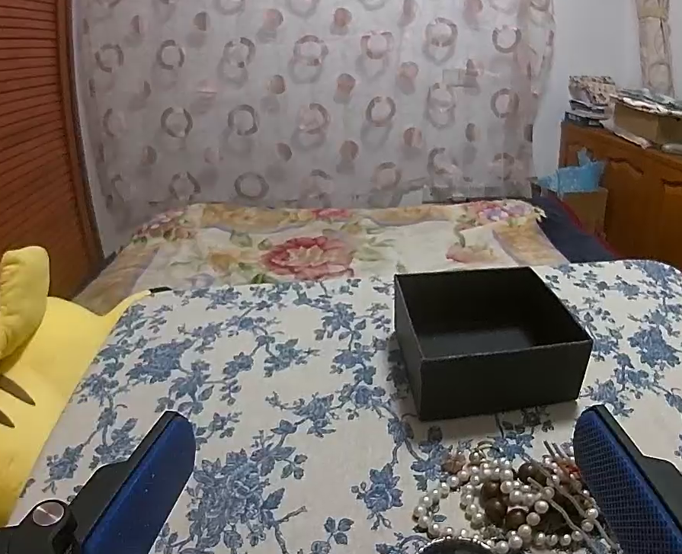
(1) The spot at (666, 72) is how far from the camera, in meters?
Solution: The spot at (666, 72) sits about 1.681 meters away.
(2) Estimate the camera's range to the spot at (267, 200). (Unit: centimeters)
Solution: Maybe 226.6 centimeters.
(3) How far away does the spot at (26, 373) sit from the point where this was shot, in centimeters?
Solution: About 52.2 centimeters from the camera.
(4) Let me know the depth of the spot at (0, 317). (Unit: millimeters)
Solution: 493 millimeters, roughly.
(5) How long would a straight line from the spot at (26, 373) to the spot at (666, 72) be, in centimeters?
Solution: Best guess: 253.4 centimeters.
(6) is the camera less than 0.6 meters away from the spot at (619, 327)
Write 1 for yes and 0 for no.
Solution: 1
